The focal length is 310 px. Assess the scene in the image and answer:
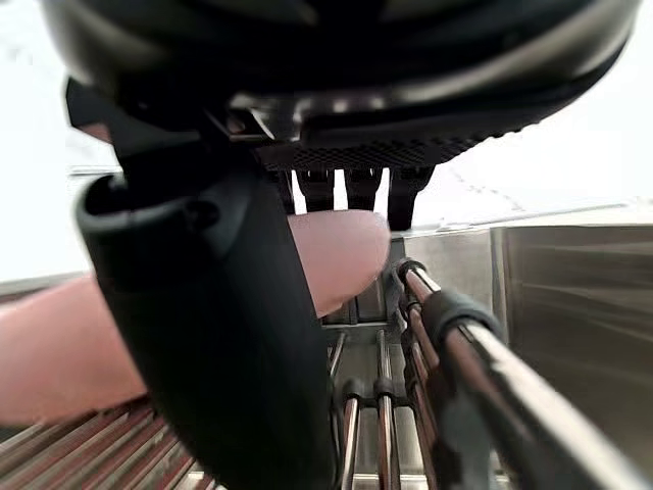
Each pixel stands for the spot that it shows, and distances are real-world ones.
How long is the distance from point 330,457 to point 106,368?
2.47 inches

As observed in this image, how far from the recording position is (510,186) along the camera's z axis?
362 mm

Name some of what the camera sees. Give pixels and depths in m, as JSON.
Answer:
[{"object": "pink plate", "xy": [338, 251], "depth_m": 0.108}]

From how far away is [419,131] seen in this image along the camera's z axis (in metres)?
0.07

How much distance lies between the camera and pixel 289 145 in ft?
0.23

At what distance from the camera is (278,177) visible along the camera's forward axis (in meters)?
0.12

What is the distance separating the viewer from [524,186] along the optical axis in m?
0.36

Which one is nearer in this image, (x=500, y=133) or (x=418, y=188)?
(x=500, y=133)

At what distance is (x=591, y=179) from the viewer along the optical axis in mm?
349

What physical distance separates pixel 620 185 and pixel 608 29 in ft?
1.35

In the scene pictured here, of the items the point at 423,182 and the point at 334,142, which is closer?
the point at 334,142

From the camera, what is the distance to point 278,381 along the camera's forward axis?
63 mm

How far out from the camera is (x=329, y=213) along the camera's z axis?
0.371ft

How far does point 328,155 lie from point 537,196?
0.37 meters

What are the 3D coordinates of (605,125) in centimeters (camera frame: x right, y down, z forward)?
(30.5, -13.9, 34.4)

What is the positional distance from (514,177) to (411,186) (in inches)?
12.10

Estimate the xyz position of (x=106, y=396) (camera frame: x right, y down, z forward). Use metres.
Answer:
(-0.062, 0.040, 0.084)
